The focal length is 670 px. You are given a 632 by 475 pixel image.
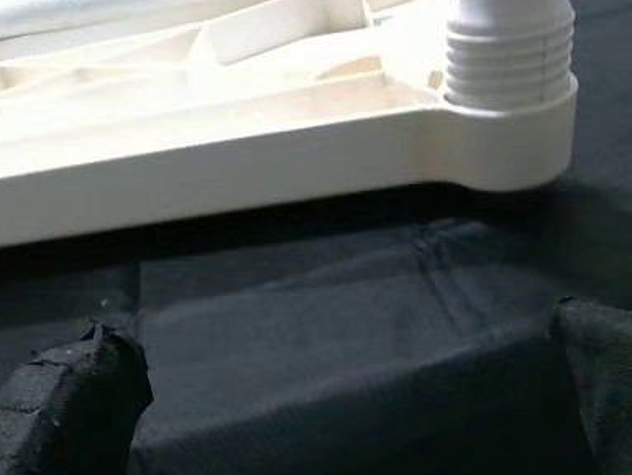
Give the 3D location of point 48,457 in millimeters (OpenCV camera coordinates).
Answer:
(-28, 23, 69)

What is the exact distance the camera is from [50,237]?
296 millimetres

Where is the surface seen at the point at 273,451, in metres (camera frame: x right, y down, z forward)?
(-0.013, 0.067, 0.207)

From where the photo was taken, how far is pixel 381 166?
10.92 inches

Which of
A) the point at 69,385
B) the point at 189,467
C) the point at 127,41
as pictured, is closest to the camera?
the point at 69,385

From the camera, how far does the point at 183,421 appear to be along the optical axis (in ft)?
0.688

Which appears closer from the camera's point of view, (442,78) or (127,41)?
(442,78)

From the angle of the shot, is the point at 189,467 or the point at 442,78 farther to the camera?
the point at 442,78

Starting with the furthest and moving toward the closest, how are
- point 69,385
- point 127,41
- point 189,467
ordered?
point 127,41 > point 189,467 > point 69,385

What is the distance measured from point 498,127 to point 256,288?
109 mm

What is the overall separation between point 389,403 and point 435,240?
0.076m

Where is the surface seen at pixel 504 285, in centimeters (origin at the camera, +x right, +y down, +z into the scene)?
(6.7, 1.7, 23.7)

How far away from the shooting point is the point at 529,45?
233 mm

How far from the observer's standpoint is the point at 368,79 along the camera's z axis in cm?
29.0

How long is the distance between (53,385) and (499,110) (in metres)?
0.207

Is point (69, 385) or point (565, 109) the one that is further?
point (565, 109)

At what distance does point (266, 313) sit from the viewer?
24.7cm

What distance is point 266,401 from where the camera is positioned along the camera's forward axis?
0.211m

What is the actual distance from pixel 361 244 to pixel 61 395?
0.658 ft

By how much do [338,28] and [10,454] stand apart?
0.457 m

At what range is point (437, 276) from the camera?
0.809 ft

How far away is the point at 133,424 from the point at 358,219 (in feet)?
0.648

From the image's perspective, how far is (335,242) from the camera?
0.274 metres
